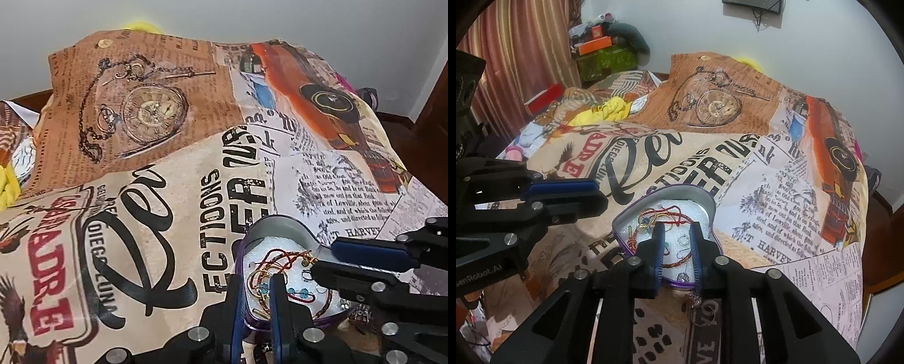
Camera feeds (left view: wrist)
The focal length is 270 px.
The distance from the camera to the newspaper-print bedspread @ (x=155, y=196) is 27.6 cm.
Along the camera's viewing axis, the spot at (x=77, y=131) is 44.4 cm out.
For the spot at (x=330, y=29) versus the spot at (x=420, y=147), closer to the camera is the spot at (x=330, y=29).
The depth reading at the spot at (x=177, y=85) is 50.4 cm.
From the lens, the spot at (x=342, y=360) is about 5.6 cm away.
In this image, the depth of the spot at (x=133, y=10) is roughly 104.4 cm.
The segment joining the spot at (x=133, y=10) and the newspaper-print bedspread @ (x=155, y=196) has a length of 119.4 cm.
